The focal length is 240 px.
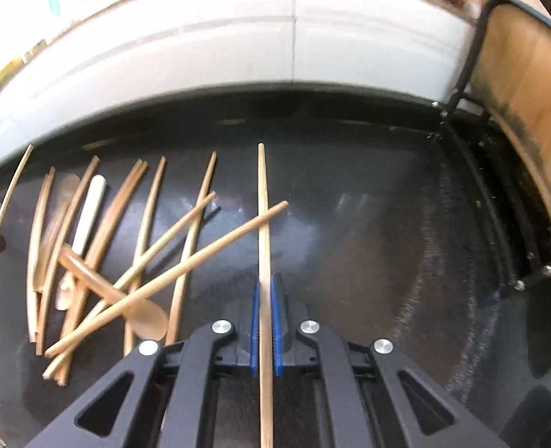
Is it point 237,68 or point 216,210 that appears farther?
point 237,68

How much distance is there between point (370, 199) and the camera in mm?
206

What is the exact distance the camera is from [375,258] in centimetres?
17.8

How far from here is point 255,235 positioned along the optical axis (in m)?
0.186

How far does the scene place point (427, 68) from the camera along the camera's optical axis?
0.218m

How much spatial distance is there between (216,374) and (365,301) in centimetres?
12.9

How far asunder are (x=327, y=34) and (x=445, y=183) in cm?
21.5

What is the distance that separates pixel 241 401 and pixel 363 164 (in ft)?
0.770

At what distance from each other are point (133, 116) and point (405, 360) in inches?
13.73

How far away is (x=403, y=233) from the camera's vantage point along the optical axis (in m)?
0.188

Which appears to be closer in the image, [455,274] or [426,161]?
[455,274]

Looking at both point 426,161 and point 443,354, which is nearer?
point 443,354

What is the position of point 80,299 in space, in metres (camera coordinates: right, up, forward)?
(-0.169, -0.067, 0.146)

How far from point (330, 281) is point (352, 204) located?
0.242ft

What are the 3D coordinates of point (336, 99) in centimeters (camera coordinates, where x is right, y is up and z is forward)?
(7.5, 15.0, 25.0)

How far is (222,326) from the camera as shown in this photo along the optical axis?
3.09 inches

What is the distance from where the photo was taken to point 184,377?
0.054 metres

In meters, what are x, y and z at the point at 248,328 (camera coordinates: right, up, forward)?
(-0.010, -0.039, 0.083)

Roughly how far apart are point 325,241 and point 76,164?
33.7cm

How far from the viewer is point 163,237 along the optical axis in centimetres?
18.1

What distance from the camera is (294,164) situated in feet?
0.738

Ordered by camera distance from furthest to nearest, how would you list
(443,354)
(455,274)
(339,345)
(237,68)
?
(237,68) > (455,274) > (443,354) > (339,345)

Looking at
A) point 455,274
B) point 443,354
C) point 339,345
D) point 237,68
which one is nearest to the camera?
point 339,345
